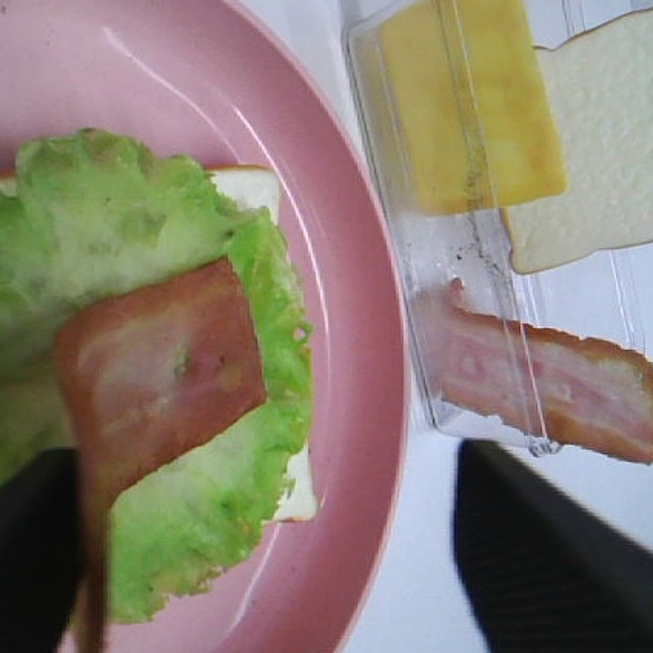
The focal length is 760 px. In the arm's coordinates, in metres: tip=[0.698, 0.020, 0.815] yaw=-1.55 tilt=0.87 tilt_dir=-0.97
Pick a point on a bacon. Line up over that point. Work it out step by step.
Bacon: at (168, 370)
Spot straight below the gripper: (48, 454)
Offset right in the picture ≈ 0.025 m
Offset up in the picture ≈ 0.018 m
Picture right, in the arm's axes = (cos(yaw), sin(yaw)) = (cos(-1.55), sin(-1.55)) = (0.021, -1.000)
Picture up, in the arm's axes = (-sin(yaw), cos(yaw)) = (1.000, 0.021)
Move = offset right · picture right + offset up · picture up = 0.025 · (0.021, -1.000) + 0.018 · (1.000, 0.021) = (0.019, -0.025) m
Target = tip + move = (0.698, 0.020) + (0.019, -0.025) = (0.717, -0.005) m
Length of the move = √(0.019² + (-0.025)²) = 0.031 m
Lined up to begin with (within 0.02 m)? 0.031 ≥ 0.02, so no
